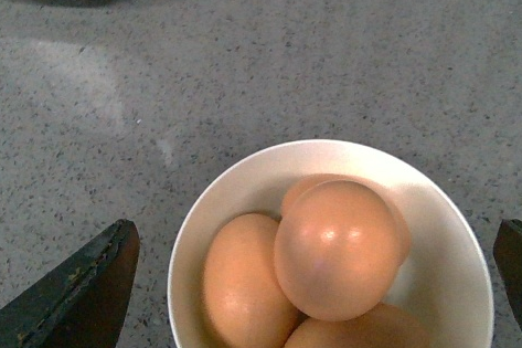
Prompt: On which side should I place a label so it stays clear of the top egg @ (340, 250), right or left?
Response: left

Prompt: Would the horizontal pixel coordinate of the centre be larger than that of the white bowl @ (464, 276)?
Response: no

